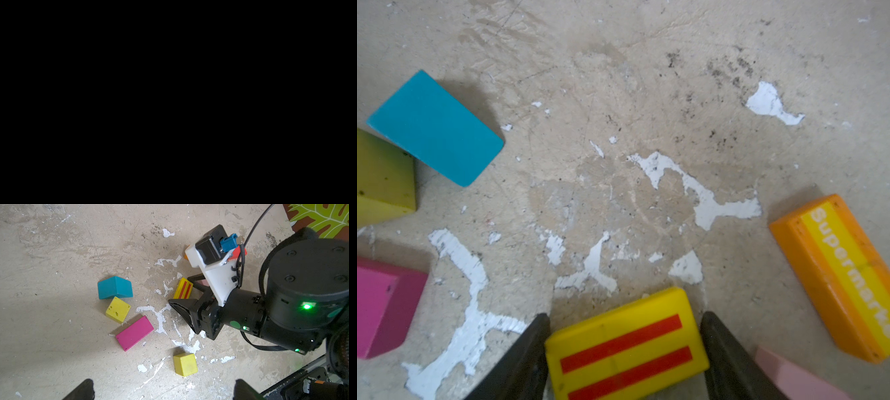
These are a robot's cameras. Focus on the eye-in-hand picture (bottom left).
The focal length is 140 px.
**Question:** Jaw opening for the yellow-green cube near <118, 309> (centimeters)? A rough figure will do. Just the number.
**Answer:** 3

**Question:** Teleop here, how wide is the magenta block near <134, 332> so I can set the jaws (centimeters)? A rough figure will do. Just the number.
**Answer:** 3

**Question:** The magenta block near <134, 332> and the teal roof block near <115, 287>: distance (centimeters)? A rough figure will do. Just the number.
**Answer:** 8

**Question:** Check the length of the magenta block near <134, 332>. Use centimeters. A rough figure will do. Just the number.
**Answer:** 6

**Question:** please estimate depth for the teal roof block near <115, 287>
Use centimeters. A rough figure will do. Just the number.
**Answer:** 23

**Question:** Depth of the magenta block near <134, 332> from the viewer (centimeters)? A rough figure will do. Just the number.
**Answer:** 24

